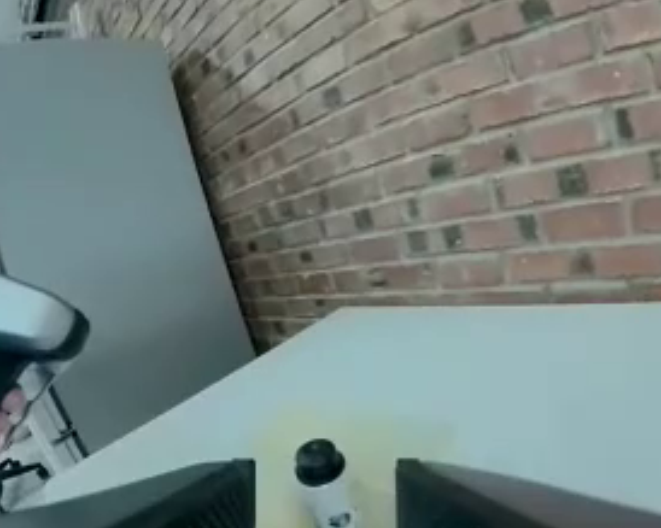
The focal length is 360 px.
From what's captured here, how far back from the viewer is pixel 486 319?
1.668ft

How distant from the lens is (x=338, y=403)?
0.40m

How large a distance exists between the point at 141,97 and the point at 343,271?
63.6 cm

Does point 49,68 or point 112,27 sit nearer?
point 49,68

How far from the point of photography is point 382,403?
377 mm

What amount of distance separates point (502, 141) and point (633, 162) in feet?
0.57

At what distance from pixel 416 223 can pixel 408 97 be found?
0.20 meters

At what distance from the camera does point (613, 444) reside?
0.22m

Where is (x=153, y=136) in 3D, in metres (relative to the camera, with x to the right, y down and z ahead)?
(-0.420, -0.310, 0.794)

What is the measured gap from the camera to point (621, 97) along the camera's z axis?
0.36m

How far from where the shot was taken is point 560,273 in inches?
18.82

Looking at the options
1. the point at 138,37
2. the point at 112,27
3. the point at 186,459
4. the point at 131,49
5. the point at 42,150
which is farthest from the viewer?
the point at 112,27

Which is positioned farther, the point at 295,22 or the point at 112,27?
the point at 112,27

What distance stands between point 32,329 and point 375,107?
23.00 inches

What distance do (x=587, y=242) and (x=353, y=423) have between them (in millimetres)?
391

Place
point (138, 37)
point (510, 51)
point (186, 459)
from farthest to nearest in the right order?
point (138, 37) → point (510, 51) → point (186, 459)

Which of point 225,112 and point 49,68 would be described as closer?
point 49,68

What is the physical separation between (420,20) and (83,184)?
70.2 cm

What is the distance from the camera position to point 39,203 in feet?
1.94

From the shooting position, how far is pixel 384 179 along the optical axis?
24.48 inches

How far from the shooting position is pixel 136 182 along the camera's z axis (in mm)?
754

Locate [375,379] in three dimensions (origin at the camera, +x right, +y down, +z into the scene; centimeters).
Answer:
(5.5, 14.1, 43.0)

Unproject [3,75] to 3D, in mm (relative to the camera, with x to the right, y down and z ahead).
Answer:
(-649, -389, 534)
